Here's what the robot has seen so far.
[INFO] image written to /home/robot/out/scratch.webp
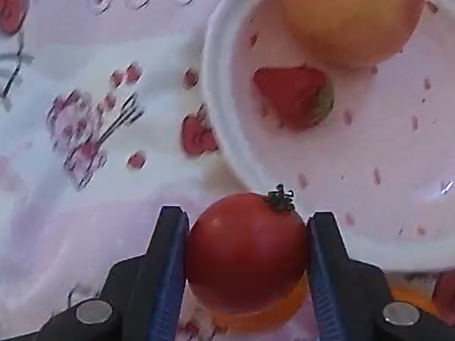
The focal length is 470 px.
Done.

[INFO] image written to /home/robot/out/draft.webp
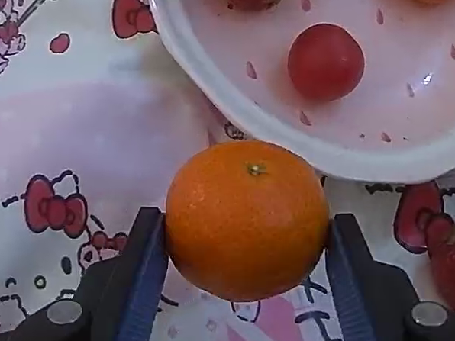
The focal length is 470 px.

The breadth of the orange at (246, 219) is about 0.040 m.
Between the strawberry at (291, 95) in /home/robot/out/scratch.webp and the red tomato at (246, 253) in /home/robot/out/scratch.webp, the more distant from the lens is the strawberry.
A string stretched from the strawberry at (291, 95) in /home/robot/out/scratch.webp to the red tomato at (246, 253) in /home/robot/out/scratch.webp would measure 0.125 m.
